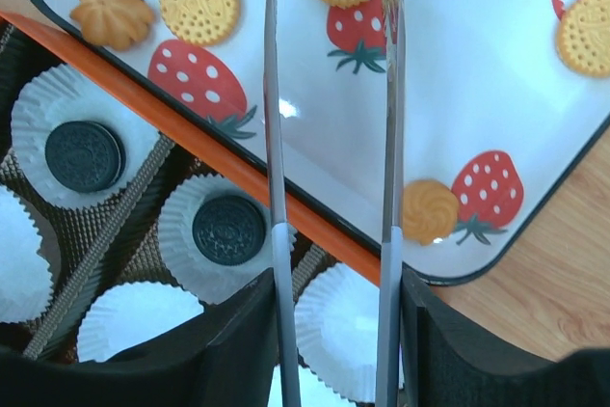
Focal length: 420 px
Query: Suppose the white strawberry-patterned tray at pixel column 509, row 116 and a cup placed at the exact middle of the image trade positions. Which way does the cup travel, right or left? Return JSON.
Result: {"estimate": "right"}
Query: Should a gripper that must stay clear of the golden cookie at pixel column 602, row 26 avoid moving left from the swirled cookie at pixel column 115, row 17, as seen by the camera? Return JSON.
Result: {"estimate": "no"}
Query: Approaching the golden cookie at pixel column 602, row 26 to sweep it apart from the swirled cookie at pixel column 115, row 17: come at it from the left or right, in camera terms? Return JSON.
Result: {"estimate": "left"}
